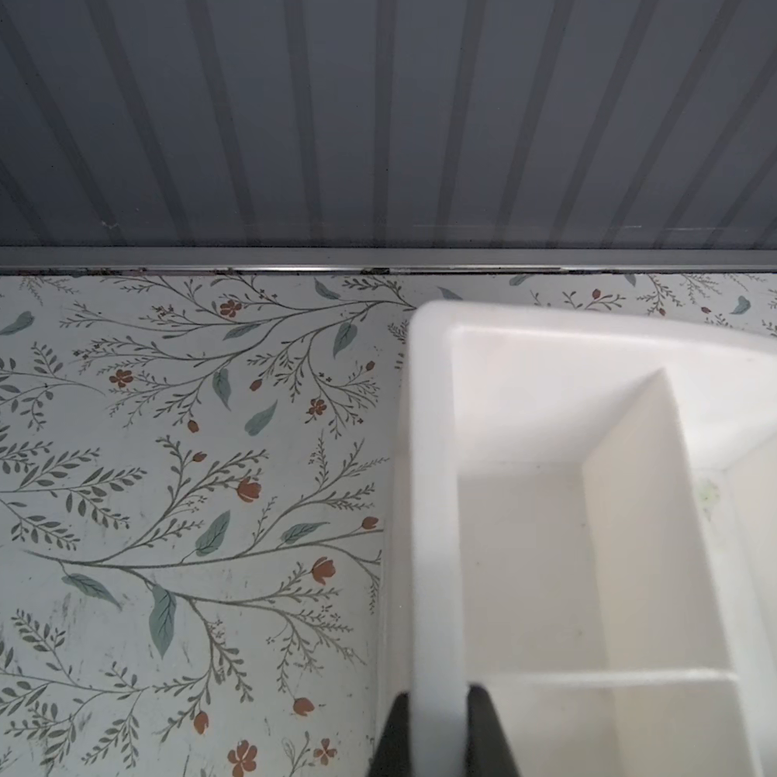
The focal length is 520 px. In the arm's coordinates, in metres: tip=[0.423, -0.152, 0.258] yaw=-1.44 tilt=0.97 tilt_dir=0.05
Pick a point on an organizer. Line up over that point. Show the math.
Organizer: at (688, 549)
Going straight down, the gripper lands at: (438, 711)
Error right in the image: about 0.074 m
Error up in the image: about 0.038 m
Image right, in the arm's axes = (cos(yaw), sin(yaw)) = (cos(-1.44), sin(-1.44)) = (0.130, -0.991)
Image up, in the arm's axes = (-sin(yaw), cos(yaw)) = (0.991, 0.130)
Move = error right * image right + error up * image up = 0.074 * (0.130, -0.991) + 0.038 * (0.991, 0.130) = (0.047, -0.068) m
Goal = tip + move = (0.423, -0.152) + (0.047, -0.068) = (0.470, -0.220) m
Length of the move = sqrt(0.047^2 + (-0.068)^2) = 0.083 m
Lined up before the move (within 0.02 m)? 0.083 >= 0.02, so no
